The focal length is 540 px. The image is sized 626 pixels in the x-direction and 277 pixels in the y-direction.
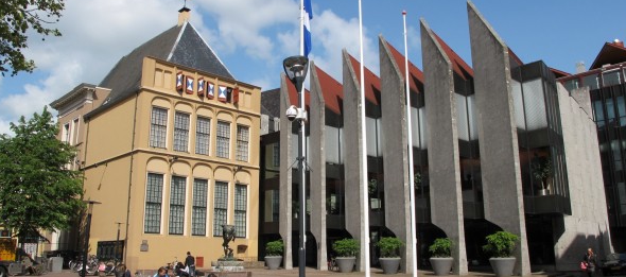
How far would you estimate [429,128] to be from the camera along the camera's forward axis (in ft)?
106

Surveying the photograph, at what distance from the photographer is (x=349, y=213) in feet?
113

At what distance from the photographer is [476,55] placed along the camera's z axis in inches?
1226

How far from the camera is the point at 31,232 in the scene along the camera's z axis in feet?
110

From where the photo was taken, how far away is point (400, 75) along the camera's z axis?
32913 millimetres

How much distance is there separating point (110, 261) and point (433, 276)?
1879 cm

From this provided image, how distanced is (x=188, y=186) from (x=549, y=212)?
72.0ft

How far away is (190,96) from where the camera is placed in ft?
119

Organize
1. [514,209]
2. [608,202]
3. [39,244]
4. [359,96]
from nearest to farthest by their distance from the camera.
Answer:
1. [514,209]
2. [359,96]
3. [39,244]
4. [608,202]

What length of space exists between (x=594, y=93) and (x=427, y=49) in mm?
30966

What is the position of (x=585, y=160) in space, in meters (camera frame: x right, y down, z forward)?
(18.59, 1.52, 36.65)

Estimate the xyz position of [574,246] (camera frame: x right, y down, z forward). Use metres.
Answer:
(14.74, 6.10, 30.25)

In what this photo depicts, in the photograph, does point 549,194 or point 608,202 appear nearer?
point 549,194

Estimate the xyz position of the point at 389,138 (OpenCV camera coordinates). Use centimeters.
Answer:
(483, 0, 3376)

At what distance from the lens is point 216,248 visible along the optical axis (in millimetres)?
36096

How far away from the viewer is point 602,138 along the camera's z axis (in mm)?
53387

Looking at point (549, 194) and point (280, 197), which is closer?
point (549, 194)

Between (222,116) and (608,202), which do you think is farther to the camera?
(608,202)

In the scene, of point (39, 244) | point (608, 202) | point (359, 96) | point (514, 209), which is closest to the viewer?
point (514, 209)

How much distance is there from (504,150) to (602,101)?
31.8 m

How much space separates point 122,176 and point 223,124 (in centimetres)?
782

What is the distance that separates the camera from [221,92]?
38.2m

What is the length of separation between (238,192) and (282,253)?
558cm
